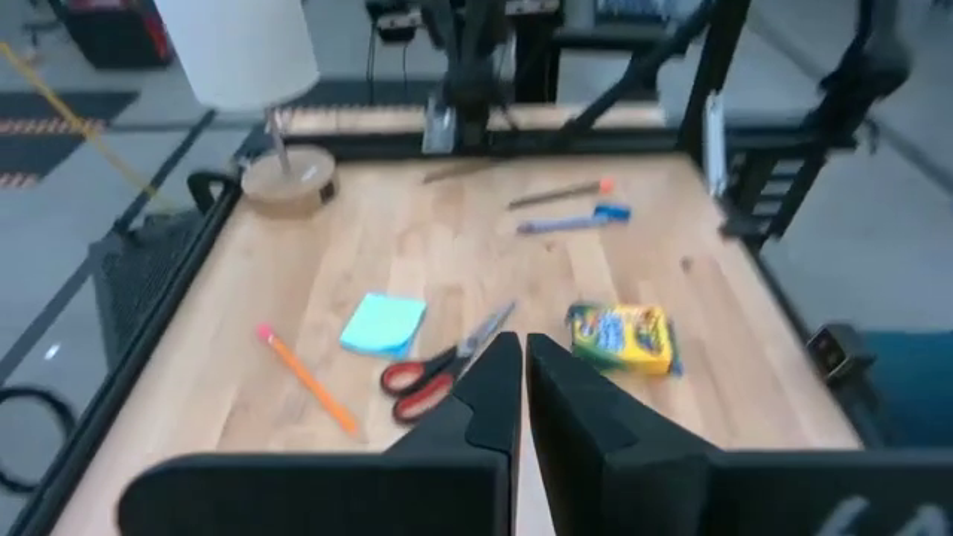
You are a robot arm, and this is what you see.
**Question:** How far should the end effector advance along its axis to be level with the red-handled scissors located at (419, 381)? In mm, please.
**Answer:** 328

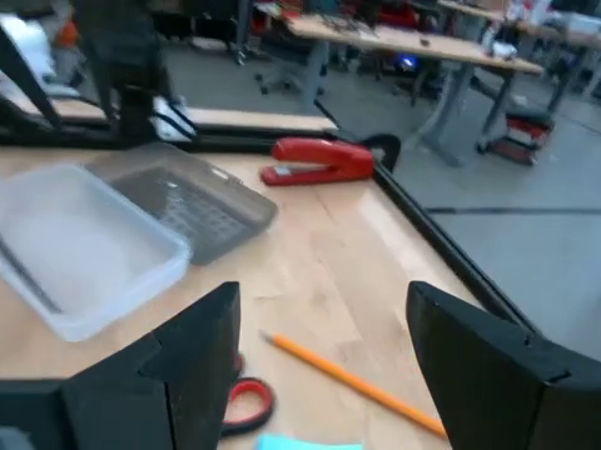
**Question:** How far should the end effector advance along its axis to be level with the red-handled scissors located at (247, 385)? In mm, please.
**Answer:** 152

